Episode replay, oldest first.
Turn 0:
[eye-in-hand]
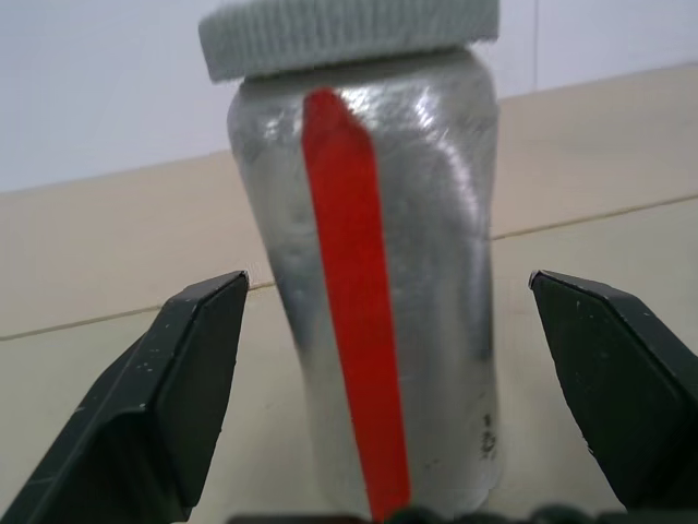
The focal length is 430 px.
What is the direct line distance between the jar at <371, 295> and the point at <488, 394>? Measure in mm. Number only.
52
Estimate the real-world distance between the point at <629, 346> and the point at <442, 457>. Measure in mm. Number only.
46
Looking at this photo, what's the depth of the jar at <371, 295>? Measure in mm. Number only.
79
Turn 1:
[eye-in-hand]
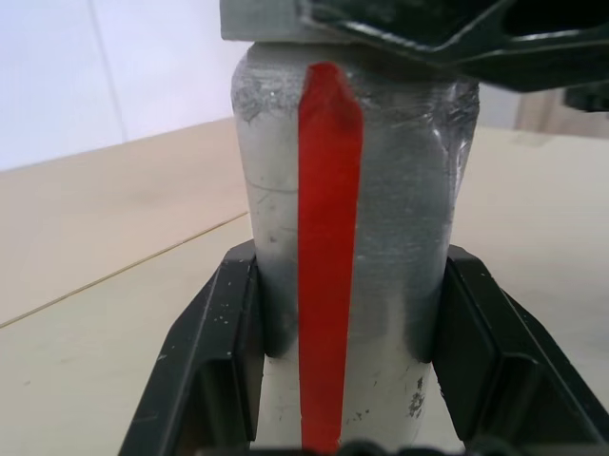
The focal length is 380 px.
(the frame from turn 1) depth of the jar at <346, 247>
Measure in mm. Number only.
63
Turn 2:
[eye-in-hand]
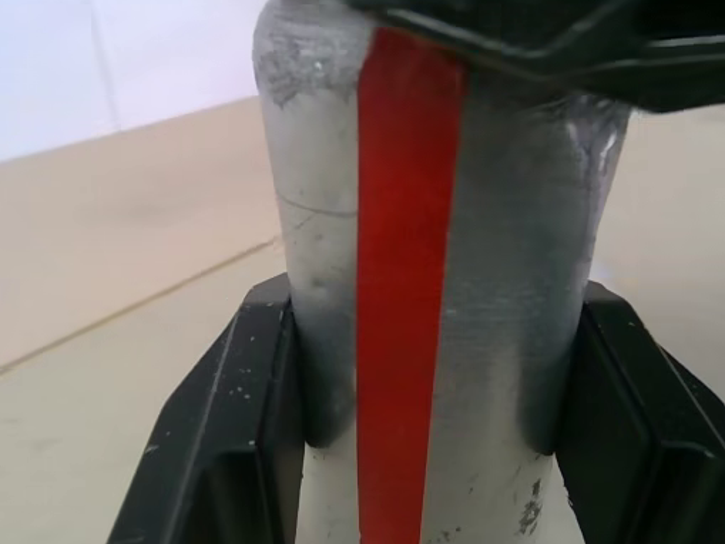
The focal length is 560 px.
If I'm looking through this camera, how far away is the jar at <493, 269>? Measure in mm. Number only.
61
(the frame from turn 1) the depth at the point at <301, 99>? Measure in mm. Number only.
58
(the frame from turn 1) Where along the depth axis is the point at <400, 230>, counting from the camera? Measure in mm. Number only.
63
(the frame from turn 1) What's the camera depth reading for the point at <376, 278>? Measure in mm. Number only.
66
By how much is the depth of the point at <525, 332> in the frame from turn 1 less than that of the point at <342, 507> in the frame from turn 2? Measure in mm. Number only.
21
